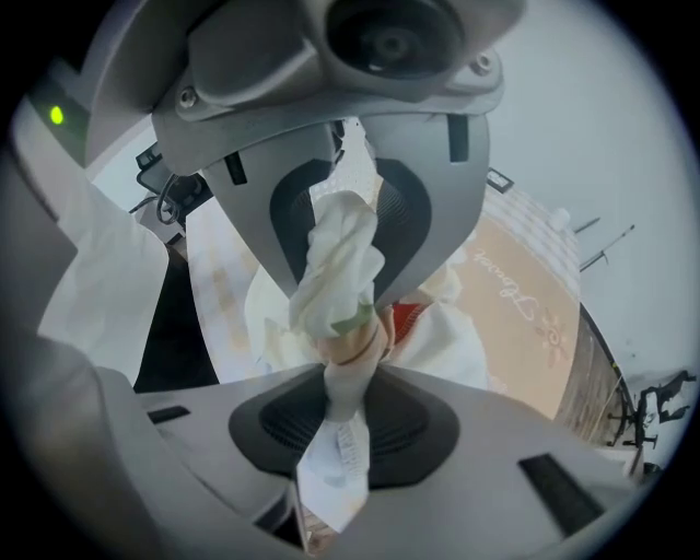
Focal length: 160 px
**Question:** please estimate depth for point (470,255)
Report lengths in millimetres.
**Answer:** 259 mm

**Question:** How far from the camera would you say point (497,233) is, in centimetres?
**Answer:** 28 cm

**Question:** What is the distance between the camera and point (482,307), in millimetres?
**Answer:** 210 mm

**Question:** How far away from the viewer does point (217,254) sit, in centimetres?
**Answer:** 31 cm

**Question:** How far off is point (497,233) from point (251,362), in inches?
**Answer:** 20 in

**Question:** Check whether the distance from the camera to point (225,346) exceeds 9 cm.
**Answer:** yes

